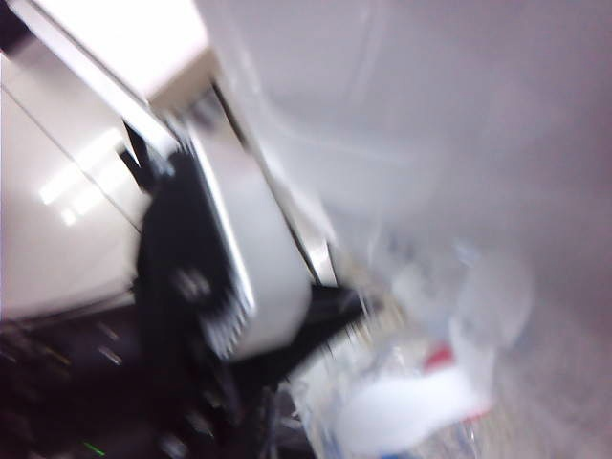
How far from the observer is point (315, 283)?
0.208 meters

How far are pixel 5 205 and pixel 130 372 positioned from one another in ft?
3.732

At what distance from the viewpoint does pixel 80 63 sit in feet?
0.737

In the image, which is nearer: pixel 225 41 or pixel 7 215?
pixel 225 41

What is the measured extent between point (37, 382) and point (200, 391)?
0.053 meters

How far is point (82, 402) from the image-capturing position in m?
0.148

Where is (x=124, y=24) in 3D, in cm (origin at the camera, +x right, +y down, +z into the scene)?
(-9.9, -10.8, 23.1)

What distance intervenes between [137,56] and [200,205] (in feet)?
0.505

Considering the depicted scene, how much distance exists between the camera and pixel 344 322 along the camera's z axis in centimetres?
20.0

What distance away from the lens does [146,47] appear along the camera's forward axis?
8.85 inches

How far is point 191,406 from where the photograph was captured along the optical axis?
0.513 feet

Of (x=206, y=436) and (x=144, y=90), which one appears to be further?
(x=144, y=90)

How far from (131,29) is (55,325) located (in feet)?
0.514

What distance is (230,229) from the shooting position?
0.104 m

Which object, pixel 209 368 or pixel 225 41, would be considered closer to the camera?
pixel 209 368

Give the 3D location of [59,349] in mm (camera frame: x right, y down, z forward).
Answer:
(-88, 42, 153)

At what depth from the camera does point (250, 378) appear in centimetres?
16.4
